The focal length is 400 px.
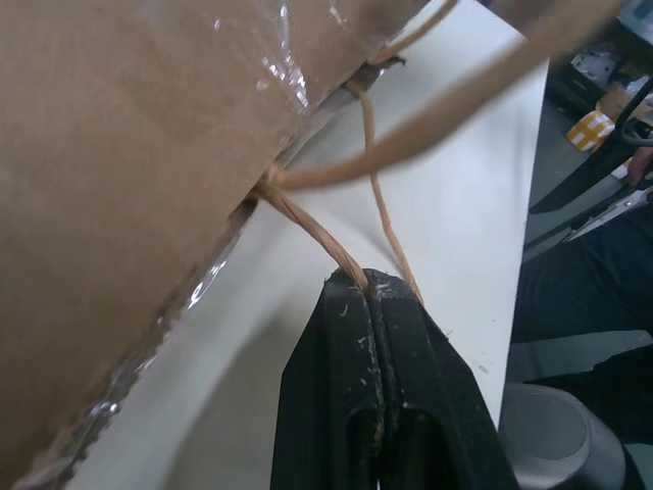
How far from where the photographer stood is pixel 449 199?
0.624 ft

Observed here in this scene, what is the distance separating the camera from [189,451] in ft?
0.298

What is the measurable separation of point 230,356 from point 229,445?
0.022m

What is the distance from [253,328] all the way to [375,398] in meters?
0.062

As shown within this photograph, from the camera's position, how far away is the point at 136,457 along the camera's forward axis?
86 millimetres

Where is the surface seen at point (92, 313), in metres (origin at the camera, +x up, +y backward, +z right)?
(-0.014, -0.080, -0.047)

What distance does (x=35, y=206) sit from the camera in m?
0.083

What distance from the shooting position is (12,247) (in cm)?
8.0

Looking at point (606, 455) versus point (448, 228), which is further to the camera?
point (606, 455)

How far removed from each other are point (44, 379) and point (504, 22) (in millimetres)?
501

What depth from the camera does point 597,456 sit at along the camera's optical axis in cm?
30.2

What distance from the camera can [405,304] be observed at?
0.075m

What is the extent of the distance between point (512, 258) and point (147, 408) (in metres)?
0.157

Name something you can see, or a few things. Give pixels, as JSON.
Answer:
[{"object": "handle", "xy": [311, 218]}]

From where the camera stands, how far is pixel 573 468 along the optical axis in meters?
0.296

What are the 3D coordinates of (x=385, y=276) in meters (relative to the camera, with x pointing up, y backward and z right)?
(-0.006, -0.085, 0.012)

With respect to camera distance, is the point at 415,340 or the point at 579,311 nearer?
the point at 415,340

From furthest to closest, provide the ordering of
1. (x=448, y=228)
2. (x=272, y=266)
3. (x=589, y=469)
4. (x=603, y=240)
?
(x=603, y=240), (x=589, y=469), (x=448, y=228), (x=272, y=266)
